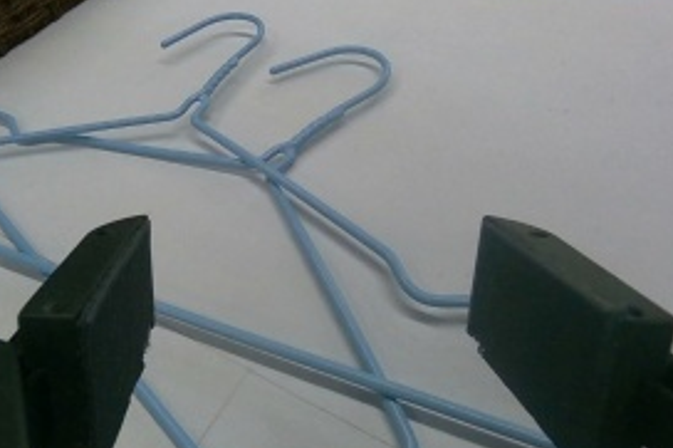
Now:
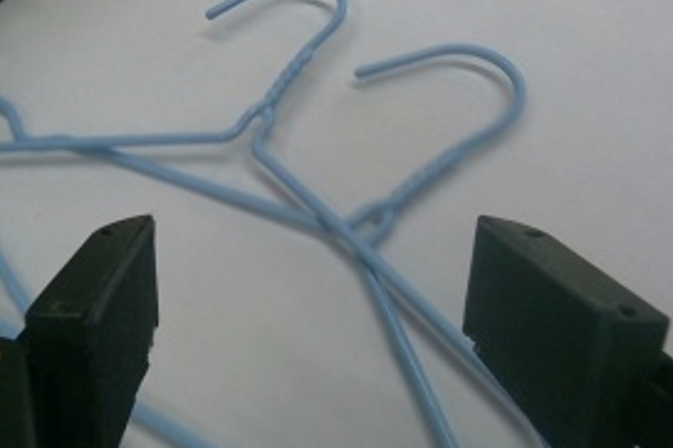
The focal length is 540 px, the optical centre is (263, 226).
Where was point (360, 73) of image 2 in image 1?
[273, 70]
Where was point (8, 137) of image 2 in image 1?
[7, 134]
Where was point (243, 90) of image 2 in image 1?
[188, 91]
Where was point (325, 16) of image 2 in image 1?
[249, 39]
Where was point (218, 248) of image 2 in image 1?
[167, 188]
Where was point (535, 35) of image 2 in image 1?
[401, 38]
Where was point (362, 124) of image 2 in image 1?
[275, 103]
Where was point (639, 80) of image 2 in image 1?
[472, 57]
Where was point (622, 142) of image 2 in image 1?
[459, 94]
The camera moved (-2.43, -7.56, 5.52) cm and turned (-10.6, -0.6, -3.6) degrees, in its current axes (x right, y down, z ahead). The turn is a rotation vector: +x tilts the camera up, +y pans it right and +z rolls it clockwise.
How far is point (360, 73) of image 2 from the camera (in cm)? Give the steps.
In image 1: (273, 70)
Lens distortion: small
Corrected for the turn = (273, 70) rotated by (10.6, 0.6, 3.6) degrees = (293, -45)
Parallax in y = -45 − 73 = -118 px
Pixels from centre = -45 − 226 = -271 px
Depth = (focal length × move down − pixels from centre × move ahead) / parallax = (540 × (-7.56) − (-271) × 5.52) / (-118) = (-4082.4 − (-1495.92)) / (-118) = -2586.48 / (-118) = 21.9 cm
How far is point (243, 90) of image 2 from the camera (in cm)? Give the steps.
In image 1: (188, 91)
Lens distortion: small
Corrected for the turn = (188, 91) rotated by (10.6, 0.6, 3.6) degrees = (201, -26)
Parallax in y = -26 − 90 = -116 px
Pixels from centre = -26 − 226 = -252 px
Depth = (focal length × move down − pixels from centre × move ahead) / parallax = (540 × (-7.56) − (-252) × 5.52) / (-116) = (-4082.4 − (-1391.04)) / (-116) = -2691.36 / (-116) = 23.2 cm
